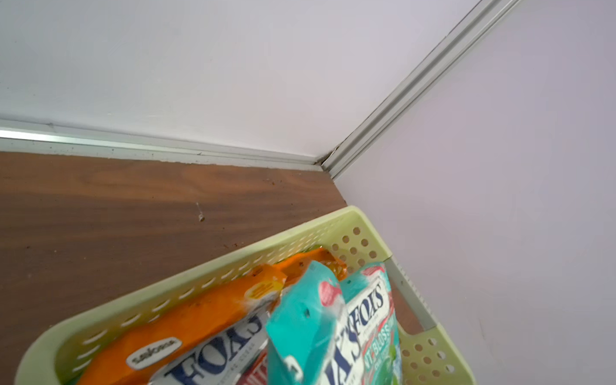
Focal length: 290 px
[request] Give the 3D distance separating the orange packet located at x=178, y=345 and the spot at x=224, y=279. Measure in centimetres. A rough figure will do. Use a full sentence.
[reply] The estimated distance from the spot at x=224, y=279 to the orange packet located at x=178, y=345 is 5 centimetres.
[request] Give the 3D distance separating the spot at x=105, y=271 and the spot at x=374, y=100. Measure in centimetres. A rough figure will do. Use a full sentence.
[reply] The estimated distance from the spot at x=374, y=100 to the spot at x=105, y=271 is 44 centimetres.
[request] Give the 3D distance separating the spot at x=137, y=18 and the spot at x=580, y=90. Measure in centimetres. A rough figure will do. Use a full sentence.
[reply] The estimated distance from the spot at x=580, y=90 to the spot at x=137, y=18 is 49 centimetres.
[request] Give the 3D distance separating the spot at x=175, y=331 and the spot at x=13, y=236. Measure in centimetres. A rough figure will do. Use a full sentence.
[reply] The estimated distance from the spot at x=13, y=236 to the spot at x=175, y=331 is 13 centimetres.
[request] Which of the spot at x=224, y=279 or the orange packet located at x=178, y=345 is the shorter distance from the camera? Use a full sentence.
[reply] Out of the spot at x=224, y=279 and the orange packet located at x=178, y=345, closest to the camera is the orange packet located at x=178, y=345.
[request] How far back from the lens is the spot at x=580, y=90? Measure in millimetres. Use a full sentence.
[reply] The spot at x=580, y=90 appears at a camera distance of 402 millimetres.
